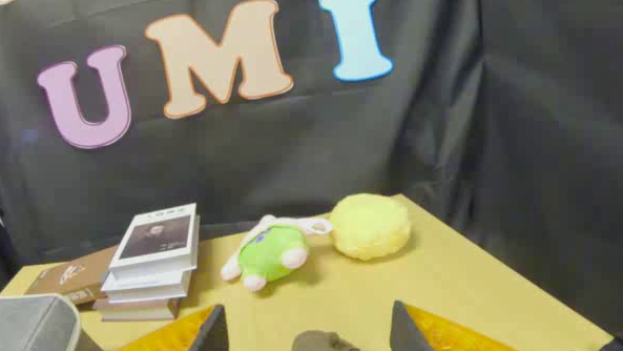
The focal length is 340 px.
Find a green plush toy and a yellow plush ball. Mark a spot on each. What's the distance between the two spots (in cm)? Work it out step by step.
Green plush toy: at (267, 259), depth: about 60.8 cm
Yellow plush ball: at (370, 219), depth: about 65.6 cm
Difference across the image: about 20.9 cm
Depth difference = 65.6 - 60.8 = 4.8 cm
Straight-line distance = sqrt(difference across the image^2 + depth difference^2) = sqrt(20.9^2 + 4.8^2) = 21.4 cm
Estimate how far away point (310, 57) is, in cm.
96.1
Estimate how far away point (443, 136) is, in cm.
103.4
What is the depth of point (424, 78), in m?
1.000
